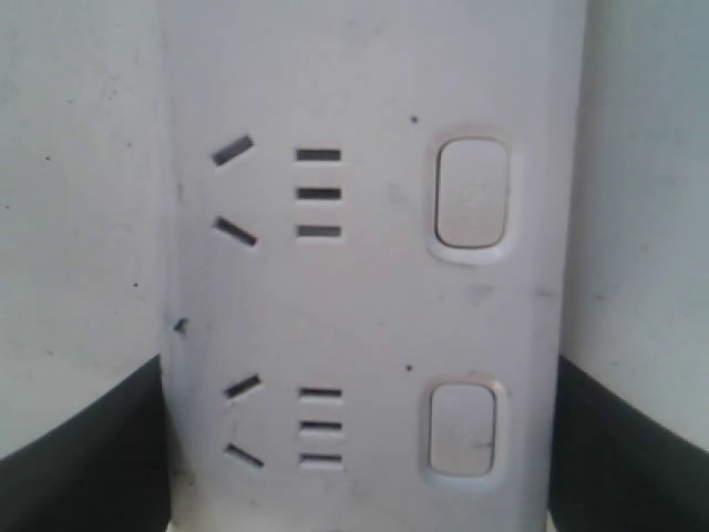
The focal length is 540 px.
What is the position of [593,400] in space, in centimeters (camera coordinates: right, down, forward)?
(3.8, 2.5, 8.8)

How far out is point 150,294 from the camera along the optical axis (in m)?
0.127

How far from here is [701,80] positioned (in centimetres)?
10.8

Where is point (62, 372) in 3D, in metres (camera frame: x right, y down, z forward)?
(-0.070, 0.032, 0.133)

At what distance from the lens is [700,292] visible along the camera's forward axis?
11.4 cm

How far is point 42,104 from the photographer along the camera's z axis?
0.401ft

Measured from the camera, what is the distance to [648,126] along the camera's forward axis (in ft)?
0.361

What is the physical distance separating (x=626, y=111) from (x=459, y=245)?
0.178 feet

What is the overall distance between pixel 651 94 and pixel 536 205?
0.049 metres

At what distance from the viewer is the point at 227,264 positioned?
86 mm

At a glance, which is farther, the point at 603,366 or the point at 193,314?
the point at 603,366

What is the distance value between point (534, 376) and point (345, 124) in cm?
4.9

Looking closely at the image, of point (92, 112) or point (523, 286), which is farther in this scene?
point (92, 112)

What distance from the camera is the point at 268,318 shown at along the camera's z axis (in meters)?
0.087

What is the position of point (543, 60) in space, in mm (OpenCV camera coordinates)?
(27, -26, 77)

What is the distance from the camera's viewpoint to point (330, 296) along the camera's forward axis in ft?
0.280

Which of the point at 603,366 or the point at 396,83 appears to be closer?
the point at 396,83

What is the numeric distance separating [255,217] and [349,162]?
17 millimetres

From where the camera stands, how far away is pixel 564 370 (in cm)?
9.5

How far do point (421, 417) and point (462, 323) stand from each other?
0.017 m

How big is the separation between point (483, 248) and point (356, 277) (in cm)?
2.0
